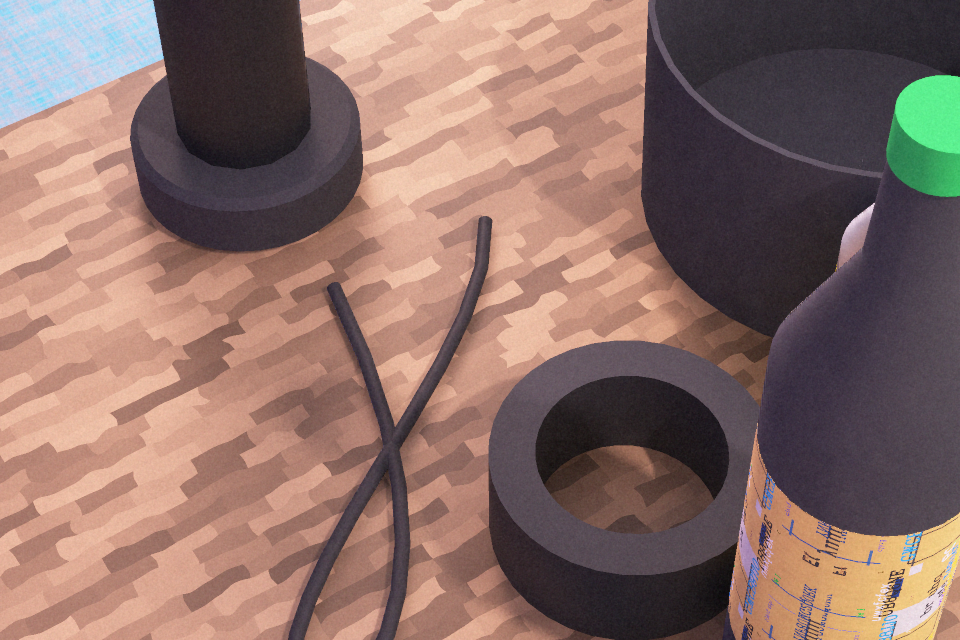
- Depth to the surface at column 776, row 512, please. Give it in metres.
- 0.657m
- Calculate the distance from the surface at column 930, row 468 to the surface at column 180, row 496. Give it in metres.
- 0.344m
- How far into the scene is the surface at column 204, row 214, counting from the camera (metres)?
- 0.894m
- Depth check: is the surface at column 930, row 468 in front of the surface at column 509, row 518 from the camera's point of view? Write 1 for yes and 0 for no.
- 1
